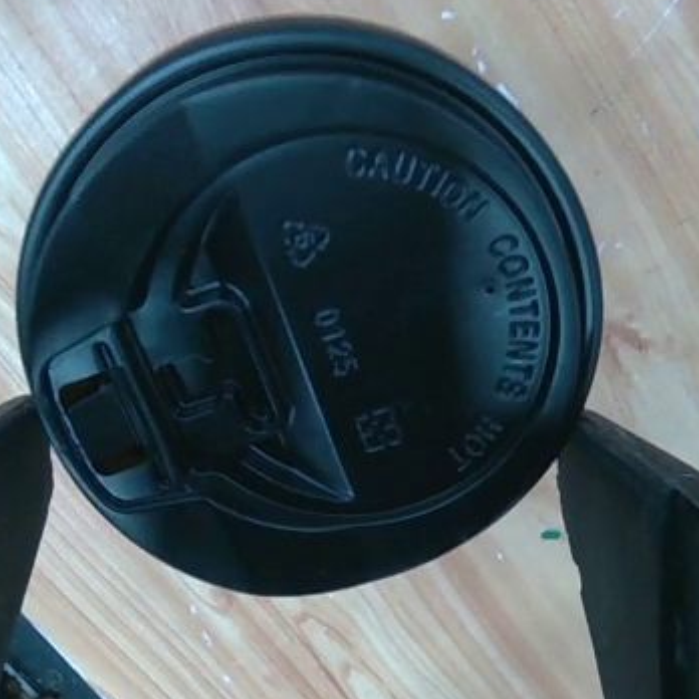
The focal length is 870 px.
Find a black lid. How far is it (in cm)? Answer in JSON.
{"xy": [306, 292], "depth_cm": 11.6}
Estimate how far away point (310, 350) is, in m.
0.12
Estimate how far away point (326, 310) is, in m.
0.12
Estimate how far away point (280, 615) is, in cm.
27.5
